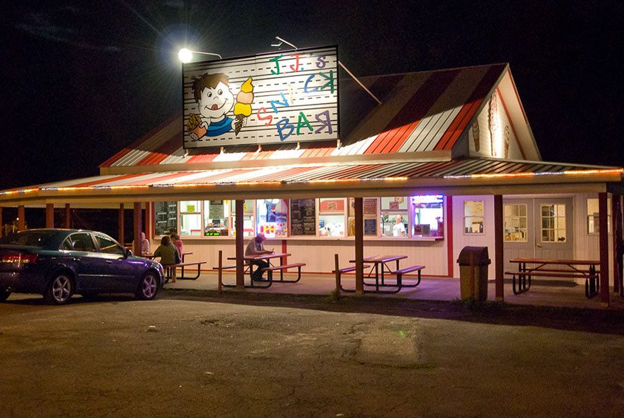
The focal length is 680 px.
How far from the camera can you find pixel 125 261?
13.9 m

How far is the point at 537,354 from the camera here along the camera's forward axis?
27.7ft

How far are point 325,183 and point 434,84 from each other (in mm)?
7542

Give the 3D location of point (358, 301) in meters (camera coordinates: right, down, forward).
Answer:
(0.93, 1.86, 13.77)

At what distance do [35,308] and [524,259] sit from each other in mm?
10406

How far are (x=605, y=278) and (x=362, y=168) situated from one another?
5.91 metres

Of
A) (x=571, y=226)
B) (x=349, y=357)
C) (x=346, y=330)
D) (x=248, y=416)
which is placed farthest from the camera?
(x=571, y=226)

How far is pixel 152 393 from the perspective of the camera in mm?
6385

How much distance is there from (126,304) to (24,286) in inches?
77.0

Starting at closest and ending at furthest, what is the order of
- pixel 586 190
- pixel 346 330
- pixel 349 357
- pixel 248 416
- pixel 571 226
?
pixel 248 416, pixel 349 357, pixel 346 330, pixel 586 190, pixel 571 226

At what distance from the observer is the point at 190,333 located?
9788mm

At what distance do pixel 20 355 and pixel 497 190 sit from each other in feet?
28.8

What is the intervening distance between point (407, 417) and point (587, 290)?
9.29 metres

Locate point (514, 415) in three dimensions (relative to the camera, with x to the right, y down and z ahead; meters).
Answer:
(1.70, 1.73, 5.81)

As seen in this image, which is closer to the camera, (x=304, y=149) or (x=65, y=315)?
(x=65, y=315)

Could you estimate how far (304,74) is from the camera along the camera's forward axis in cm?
1870

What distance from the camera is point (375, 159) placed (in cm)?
1735

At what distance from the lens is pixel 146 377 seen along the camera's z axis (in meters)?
7.00

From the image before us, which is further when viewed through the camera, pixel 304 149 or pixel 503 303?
pixel 304 149

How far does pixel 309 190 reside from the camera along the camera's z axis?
47.8 ft

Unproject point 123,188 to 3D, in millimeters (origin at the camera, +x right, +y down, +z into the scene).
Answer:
(-4542, -491, 16263)

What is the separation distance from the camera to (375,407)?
601 centimetres
